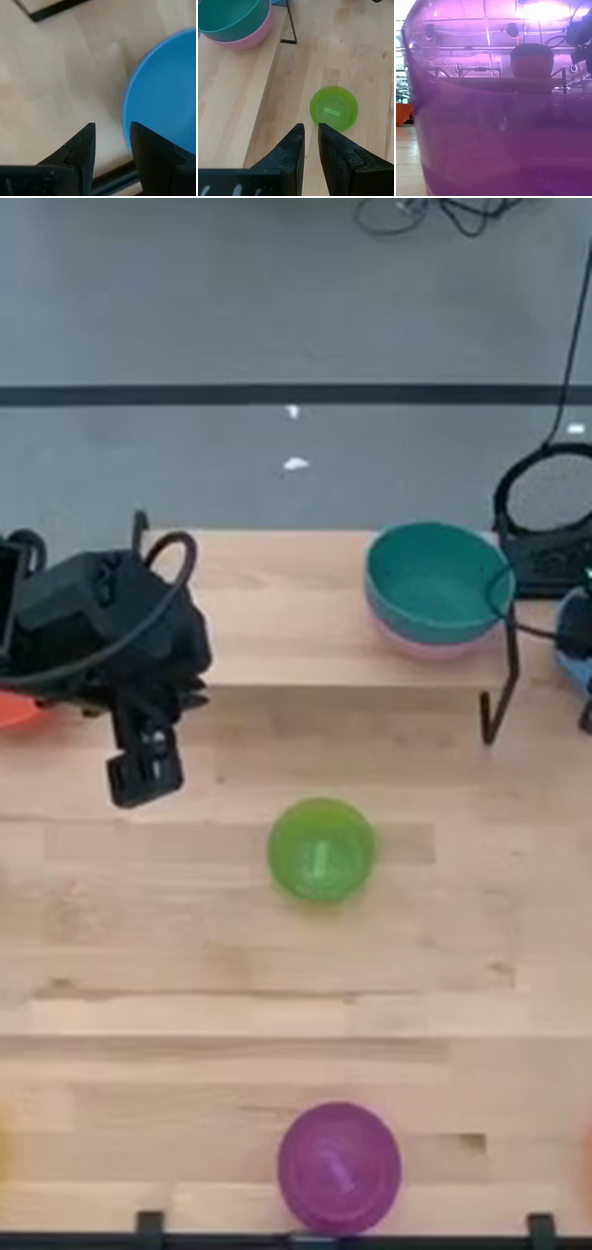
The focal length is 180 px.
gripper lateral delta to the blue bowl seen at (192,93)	Right 4 in
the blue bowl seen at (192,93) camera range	9 in
